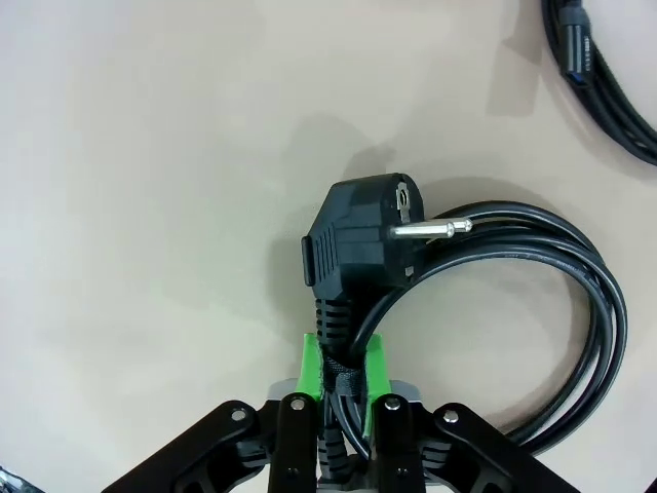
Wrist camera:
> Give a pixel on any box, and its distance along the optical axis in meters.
No box in this image
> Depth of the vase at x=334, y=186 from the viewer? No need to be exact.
Vase not visible
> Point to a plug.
x=359, y=241
